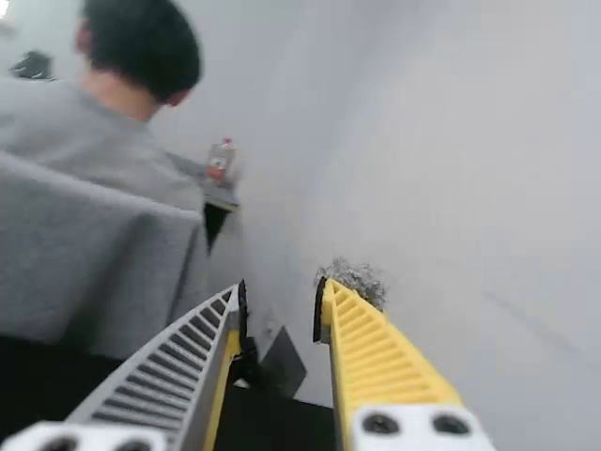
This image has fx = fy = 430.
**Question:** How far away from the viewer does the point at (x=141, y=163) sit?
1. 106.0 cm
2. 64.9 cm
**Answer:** 2. 64.9 cm

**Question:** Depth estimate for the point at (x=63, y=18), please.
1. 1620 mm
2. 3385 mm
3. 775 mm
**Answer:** 1. 1620 mm

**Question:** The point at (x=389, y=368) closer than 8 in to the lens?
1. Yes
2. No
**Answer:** 1. Yes

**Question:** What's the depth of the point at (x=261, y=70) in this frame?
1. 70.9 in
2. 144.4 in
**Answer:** 1. 70.9 in

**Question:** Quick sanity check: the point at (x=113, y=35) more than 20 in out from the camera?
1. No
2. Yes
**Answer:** 2. Yes

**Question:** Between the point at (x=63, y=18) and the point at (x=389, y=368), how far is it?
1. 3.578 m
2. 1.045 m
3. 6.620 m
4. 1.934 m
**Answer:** 4. 1.934 m

